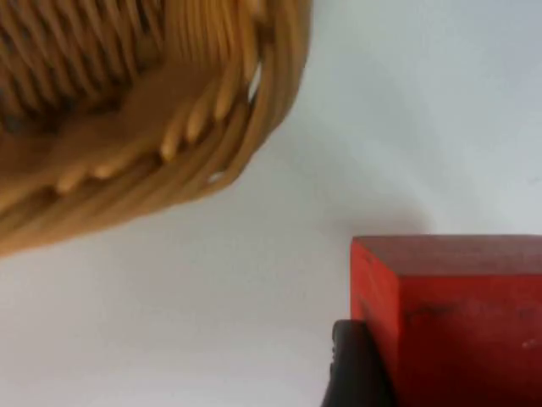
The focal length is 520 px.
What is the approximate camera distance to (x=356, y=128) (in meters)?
0.169

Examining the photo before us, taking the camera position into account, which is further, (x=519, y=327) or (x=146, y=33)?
(x=146, y=33)

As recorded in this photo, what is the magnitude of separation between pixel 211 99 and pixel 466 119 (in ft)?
0.339

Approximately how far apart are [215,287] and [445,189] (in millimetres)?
83

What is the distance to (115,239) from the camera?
6.70 inches

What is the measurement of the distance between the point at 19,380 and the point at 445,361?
0.146 m

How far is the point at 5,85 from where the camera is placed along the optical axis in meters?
0.151

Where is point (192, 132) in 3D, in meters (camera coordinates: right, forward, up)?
(-0.016, 0.100, 0.015)

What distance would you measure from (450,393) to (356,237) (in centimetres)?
7.9

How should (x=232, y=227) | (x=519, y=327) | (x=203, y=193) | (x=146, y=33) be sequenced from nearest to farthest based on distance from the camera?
(x=519, y=327) < (x=203, y=193) < (x=146, y=33) < (x=232, y=227)

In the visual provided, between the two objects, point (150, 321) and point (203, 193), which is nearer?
point (203, 193)

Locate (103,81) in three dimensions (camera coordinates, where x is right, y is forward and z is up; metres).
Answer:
(-0.049, 0.152, 0.038)

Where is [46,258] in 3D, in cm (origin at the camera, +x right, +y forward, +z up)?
(-7.4, 17.0, -1.5)

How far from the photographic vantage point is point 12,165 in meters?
0.124

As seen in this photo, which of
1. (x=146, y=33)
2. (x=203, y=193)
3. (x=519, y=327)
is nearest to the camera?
(x=519, y=327)

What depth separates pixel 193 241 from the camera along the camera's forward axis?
17.1 cm

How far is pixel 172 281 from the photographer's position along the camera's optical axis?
17.3cm

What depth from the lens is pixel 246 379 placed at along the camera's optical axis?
0.178 metres

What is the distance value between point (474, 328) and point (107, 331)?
126 mm

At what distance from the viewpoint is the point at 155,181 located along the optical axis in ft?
0.338

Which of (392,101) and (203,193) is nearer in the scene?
(203,193)

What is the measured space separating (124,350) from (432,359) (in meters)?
0.118

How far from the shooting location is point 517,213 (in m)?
0.175
